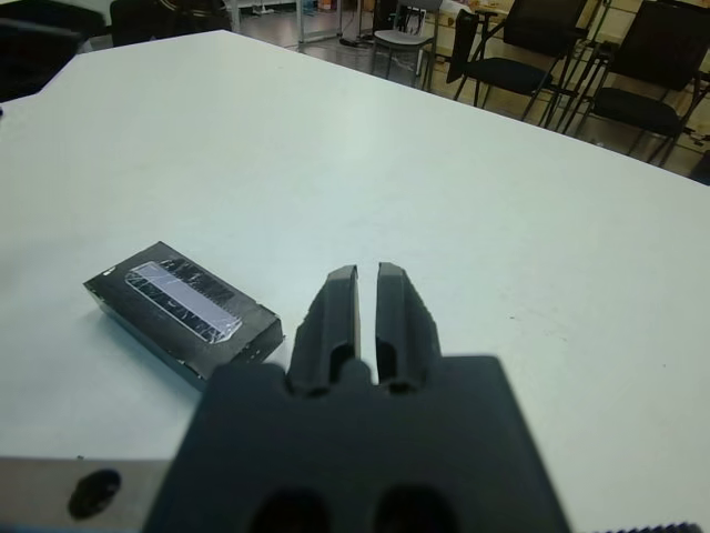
**Question:** Pixel [544, 166] and the box at [212, 334]: which is further from the camera?
A. pixel [544, 166] B. the box at [212, 334]
**Answer:** A

**Question:** Guess how far pixel [610, 33] is from the lens.
A. 1.836 metres B. 0.863 metres
**Answer:** A

**Question:** how far apart pixel [286, 338] and the box at [212, 334]
A. 0.046 metres B. 0.017 metres C. 0.075 metres D. 0.028 metres
**Answer:** A

**Question:** Can you tell how far pixel [286, 338] is from the camera?
A. 0.418 metres B. 0.215 metres
**Answer:** B

**Question:** Compute the depth of pixel [393, 74] in camera coordinates.
A. 2.621 metres B. 9.036 metres C. 1.411 metres D. 4.866 metres
**Answer:** A

**Question:** Are the camera and pixel [626, 29] separated by more than 3.4 metres?
A. No B. Yes
**Answer:** A

**Question:** how far away is pixel [101, 174] from the camera in this shot
A. 0.167 metres B. 0.042 metres C. 0.331 metres D. 0.084 metres
**Answer:** C

**Question:** Along the viewing direction, how far away is pixel [72, 351]?
A. 0.413 metres B. 0.198 metres
**Answer:** B

